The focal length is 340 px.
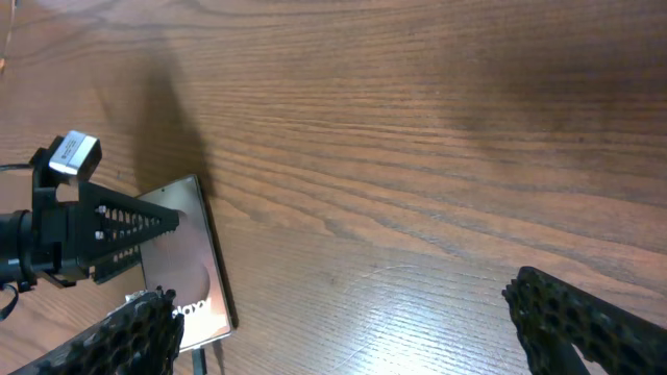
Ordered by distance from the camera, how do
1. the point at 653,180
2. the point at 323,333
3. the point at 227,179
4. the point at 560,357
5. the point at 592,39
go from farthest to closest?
1. the point at 227,179
2. the point at 323,333
3. the point at 592,39
4. the point at 653,180
5. the point at 560,357

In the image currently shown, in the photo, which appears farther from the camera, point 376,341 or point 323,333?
point 323,333

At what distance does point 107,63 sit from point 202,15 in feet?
0.621

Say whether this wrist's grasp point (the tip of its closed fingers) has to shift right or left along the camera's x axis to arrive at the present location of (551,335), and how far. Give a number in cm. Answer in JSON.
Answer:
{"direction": "right", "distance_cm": 5.2}

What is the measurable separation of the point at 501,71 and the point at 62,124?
604 millimetres

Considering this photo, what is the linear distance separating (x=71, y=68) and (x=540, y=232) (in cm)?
65.4

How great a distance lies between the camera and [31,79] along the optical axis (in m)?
0.585

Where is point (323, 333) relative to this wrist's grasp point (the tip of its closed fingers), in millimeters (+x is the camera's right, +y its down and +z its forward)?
(-5, 83, 175)

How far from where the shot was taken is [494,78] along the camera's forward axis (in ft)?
0.755

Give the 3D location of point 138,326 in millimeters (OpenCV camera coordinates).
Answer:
(-46, 33, 79)

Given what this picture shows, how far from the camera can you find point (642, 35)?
19.5 cm

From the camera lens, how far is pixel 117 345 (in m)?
0.072

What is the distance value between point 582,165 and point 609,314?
169 millimetres

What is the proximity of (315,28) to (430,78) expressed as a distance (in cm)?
12.2

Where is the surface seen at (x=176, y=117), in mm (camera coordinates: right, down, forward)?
(-176, -79, 386)

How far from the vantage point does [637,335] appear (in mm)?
60

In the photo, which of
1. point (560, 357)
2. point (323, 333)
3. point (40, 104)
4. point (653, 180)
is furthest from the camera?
point (40, 104)

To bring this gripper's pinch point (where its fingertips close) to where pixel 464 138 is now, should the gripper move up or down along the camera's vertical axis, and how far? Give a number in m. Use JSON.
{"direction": "up", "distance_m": 0.068}

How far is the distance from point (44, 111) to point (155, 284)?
0.424 m

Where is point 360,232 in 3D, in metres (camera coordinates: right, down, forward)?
(0.023, 0.036, 0.264)

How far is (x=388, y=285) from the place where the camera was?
0.249m

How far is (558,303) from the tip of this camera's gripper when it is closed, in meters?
0.056

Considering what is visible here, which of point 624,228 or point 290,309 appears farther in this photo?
point 290,309

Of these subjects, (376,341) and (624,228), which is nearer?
(624,228)

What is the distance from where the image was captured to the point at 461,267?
22.7 centimetres

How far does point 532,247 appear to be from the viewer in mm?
209

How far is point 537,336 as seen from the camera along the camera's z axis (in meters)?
0.083
